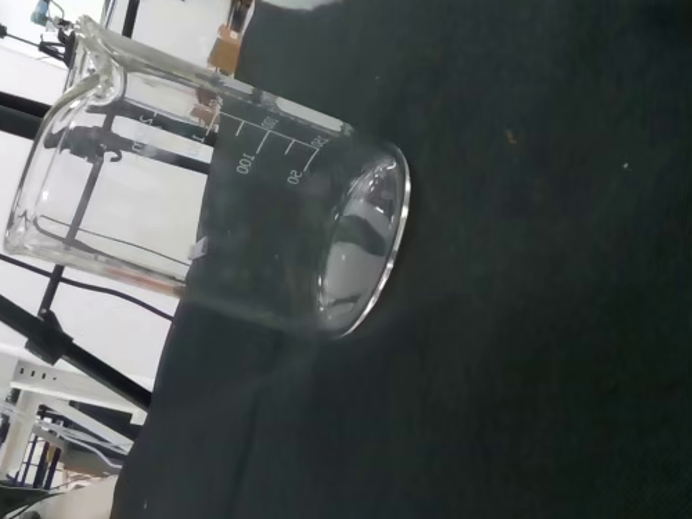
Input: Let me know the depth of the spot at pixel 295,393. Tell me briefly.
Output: Maybe 27.6 cm.
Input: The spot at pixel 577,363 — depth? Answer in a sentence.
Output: It's 14.7 cm away.
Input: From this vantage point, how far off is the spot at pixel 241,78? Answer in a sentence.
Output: It's 58.4 cm away.
